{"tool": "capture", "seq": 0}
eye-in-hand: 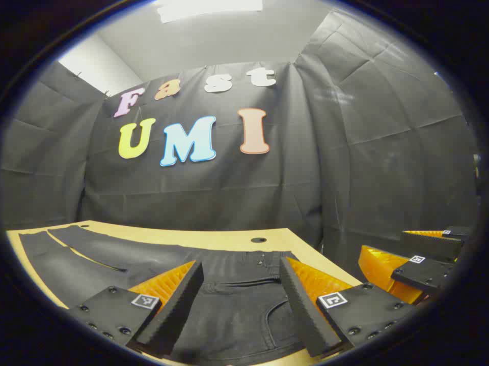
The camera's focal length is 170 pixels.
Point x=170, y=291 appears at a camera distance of 0.07 meters.
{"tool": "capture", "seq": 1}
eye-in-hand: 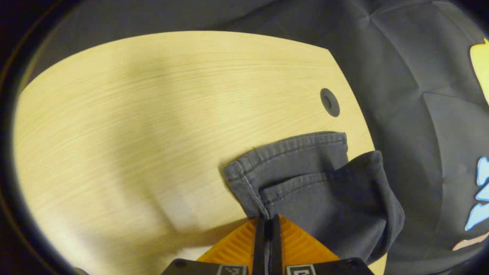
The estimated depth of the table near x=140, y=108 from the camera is 0.14 meters.
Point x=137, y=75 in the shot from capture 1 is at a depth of 0.15 meters.
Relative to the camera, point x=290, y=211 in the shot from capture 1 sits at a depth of 0.17 meters.
